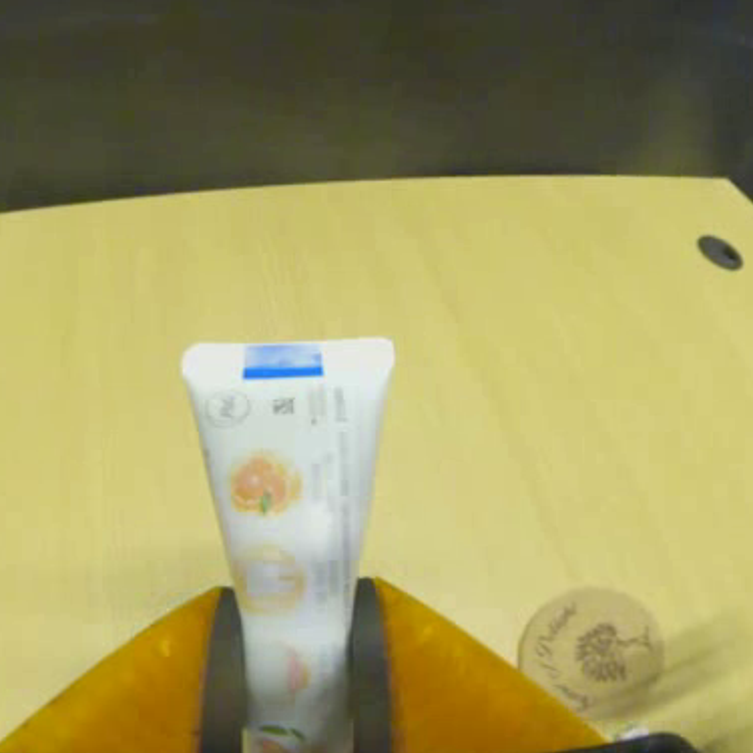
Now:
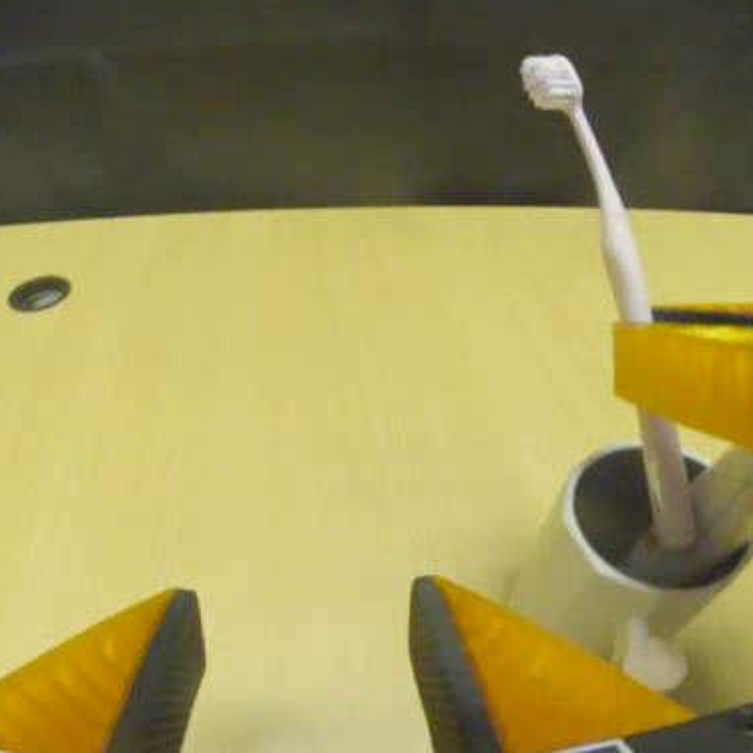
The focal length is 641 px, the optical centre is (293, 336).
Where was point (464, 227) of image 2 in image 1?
[237, 222]
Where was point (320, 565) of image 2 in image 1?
[26, 654]
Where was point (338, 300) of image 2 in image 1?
[76, 336]
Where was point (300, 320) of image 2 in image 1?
[35, 365]
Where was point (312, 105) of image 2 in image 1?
[59, 101]
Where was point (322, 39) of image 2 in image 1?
[60, 28]
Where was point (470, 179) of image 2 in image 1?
[247, 165]
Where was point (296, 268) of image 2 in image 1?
[44, 291]
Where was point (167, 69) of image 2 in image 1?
out of view
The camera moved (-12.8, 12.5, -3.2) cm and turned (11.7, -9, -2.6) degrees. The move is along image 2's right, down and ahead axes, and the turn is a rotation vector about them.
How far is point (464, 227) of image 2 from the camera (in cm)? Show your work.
Same point in image 1: (237, 222)
Lens distortion: too large to triangulate
Estimated depth ≈ 61.9 cm
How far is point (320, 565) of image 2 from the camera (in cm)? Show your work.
Same point in image 1: (26, 654)
Lens distortion: too large to triangulate
Estimated depth ≈ 30.2 cm
